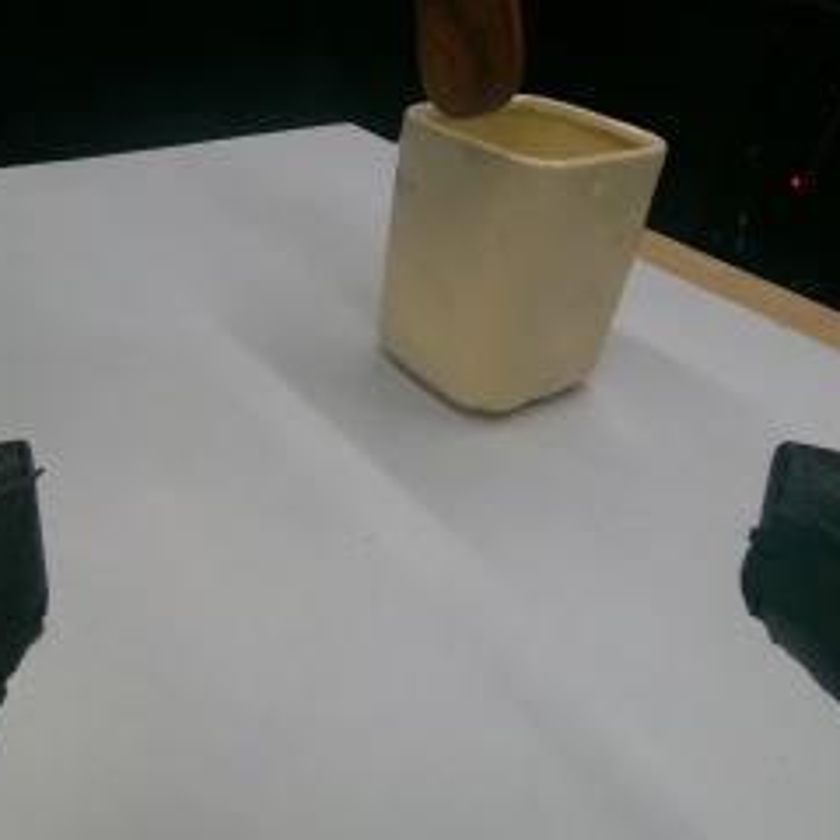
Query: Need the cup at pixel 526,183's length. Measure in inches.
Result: 5.4 inches
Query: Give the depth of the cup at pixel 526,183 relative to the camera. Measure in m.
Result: 0.259 metres
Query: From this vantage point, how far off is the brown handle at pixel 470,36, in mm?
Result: 250 millimetres
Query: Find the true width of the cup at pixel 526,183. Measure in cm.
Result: 9.5 centimetres
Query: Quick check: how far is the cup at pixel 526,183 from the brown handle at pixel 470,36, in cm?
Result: 5.1 centimetres
